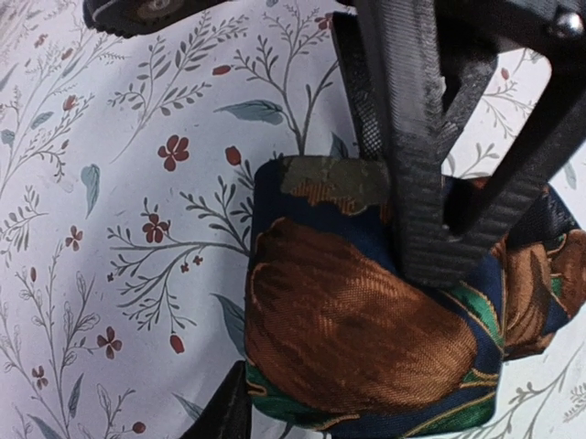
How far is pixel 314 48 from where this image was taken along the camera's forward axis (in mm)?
140

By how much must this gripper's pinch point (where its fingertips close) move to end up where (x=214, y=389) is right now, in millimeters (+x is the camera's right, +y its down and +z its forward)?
(-31, 19, 17)

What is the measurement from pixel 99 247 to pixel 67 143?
0.070m

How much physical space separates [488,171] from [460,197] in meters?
0.074

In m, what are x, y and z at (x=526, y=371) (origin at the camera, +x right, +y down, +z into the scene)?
(0.104, 0.069, 0.098)

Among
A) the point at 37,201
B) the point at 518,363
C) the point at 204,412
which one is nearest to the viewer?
the point at 204,412

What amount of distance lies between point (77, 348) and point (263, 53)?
0.570ft

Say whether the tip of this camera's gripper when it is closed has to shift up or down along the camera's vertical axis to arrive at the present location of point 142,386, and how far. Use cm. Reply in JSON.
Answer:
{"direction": "down", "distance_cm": 2.3}

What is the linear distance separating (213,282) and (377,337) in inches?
2.95

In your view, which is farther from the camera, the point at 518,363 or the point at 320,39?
the point at 320,39

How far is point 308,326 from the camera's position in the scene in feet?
0.223

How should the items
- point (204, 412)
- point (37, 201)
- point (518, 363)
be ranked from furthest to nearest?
point (37, 201), point (518, 363), point (204, 412)

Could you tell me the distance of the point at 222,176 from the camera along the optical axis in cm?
12.9

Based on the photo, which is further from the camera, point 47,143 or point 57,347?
point 47,143

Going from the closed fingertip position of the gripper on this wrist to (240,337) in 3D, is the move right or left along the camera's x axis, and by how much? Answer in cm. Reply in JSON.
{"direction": "left", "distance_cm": 2.0}

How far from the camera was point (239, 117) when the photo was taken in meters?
0.135

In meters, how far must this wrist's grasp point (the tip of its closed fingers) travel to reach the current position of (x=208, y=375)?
0.040

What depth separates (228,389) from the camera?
0.073 meters

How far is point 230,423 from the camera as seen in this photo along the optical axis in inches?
2.39

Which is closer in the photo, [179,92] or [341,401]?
[341,401]

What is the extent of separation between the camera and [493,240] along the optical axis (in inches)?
2.32

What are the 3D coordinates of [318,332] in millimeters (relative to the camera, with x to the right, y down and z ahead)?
(6, 26, 67)

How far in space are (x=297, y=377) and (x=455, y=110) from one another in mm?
104

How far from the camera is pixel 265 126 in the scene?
0.435 ft

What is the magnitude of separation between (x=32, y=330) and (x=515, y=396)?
9.51 inches

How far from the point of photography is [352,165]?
0.285ft

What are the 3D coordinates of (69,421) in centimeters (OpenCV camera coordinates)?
(-11.6, 10.8, 11.0)
